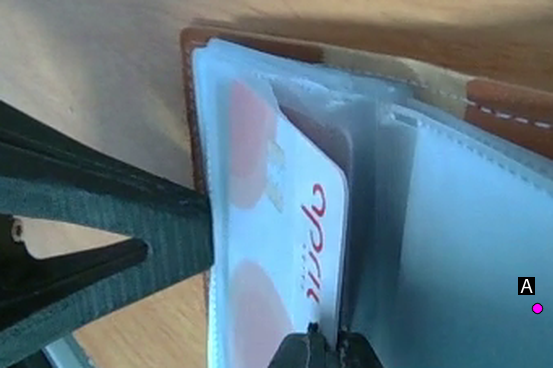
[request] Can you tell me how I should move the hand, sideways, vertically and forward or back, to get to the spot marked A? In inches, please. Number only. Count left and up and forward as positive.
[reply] (-1.0, 0.7, -0.3)
